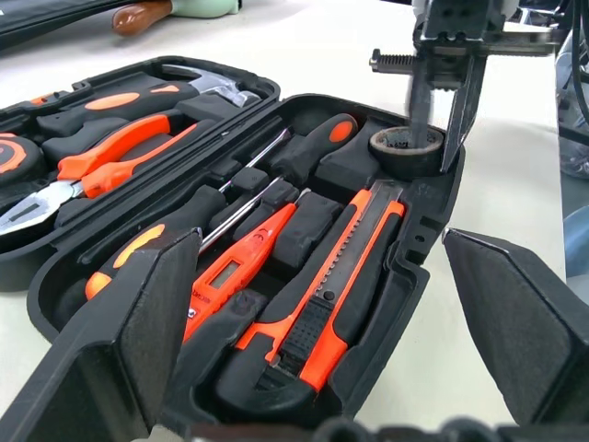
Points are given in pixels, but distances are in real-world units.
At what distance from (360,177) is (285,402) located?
14.3cm

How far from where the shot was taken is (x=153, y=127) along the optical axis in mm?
255

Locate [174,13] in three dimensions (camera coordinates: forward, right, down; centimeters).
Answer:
(53.6, -17.9, -31.6)

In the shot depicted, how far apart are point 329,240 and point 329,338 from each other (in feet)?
0.182

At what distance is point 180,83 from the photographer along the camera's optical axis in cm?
30.6

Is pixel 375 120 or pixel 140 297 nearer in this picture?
pixel 140 297

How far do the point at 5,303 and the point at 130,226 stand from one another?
6.6cm

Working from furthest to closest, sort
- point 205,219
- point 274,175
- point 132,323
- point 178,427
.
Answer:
point 274,175
point 205,219
point 178,427
point 132,323

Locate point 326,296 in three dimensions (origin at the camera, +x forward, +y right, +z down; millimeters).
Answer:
(158, 14, 32)

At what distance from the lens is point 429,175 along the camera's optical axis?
22.8 cm

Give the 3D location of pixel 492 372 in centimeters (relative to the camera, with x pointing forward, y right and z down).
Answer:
(7.9, 4.4, 3.3)

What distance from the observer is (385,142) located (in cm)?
24.2

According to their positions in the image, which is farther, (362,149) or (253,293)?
(362,149)

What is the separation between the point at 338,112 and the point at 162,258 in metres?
0.244

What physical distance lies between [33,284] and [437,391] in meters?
0.169

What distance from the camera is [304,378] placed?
130 millimetres

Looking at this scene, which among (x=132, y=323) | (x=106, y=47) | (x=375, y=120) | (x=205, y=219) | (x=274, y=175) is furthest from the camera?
(x=106, y=47)

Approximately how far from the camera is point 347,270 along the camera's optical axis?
0.169 m

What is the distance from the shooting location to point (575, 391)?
59 mm

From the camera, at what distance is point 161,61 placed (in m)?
0.336

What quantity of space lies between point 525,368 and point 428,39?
0.666ft

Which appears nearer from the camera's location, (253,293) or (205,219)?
(253,293)

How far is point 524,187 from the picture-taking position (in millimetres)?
258
